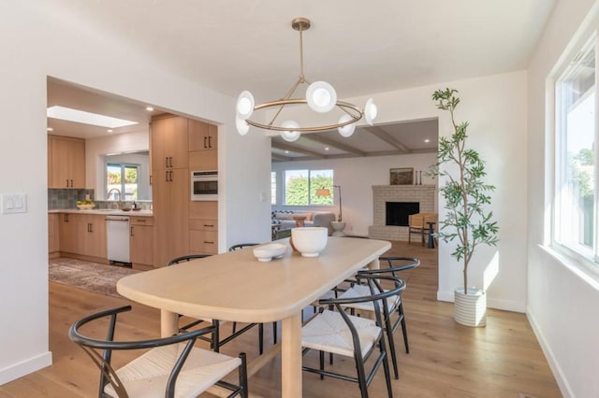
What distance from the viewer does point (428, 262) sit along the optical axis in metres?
5.61

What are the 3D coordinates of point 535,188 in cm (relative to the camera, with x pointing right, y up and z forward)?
(200, 9, 275)

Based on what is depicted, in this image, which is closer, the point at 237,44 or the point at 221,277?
the point at 221,277

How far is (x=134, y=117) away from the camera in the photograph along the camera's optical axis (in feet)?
15.3

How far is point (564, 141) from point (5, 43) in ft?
12.0

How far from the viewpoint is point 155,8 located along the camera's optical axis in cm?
204

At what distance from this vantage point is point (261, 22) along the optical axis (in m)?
2.20

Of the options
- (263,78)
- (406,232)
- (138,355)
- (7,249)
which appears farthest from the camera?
(406,232)

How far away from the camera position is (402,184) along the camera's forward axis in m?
8.82

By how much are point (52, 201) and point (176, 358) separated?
655cm

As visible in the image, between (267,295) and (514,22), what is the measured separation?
2467mm

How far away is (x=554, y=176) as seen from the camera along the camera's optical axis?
2.35 meters

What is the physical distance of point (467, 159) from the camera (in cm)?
308

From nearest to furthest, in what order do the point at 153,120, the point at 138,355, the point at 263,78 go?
1. the point at 138,355
2. the point at 263,78
3. the point at 153,120

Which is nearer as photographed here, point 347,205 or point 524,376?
point 524,376

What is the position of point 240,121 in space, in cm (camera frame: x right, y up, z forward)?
(-42, 55, 232)

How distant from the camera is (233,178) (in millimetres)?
3963

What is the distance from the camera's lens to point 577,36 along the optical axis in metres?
1.77

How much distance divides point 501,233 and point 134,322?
3.58 m

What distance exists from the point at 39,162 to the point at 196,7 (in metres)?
1.43

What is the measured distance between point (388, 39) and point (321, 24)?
566 mm

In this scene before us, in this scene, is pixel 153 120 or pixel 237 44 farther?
pixel 153 120

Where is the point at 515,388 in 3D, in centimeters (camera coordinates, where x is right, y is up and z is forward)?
(127, -111, 192)
